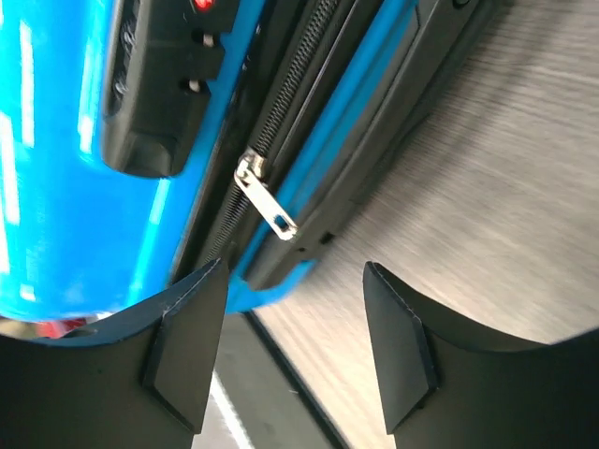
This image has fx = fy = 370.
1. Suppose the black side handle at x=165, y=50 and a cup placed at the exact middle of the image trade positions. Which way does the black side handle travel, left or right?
right
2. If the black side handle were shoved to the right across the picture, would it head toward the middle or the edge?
the middle
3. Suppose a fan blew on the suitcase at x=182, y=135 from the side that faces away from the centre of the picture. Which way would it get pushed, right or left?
right
